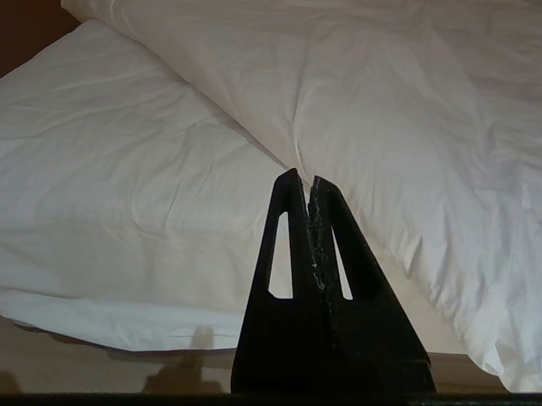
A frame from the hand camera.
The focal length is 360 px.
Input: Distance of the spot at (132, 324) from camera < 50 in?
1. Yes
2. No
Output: 1. Yes
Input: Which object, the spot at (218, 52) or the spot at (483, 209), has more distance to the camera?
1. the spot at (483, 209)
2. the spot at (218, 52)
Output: 2. the spot at (218, 52)
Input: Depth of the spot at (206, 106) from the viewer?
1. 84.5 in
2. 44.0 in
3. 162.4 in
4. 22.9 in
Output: 4. 22.9 in
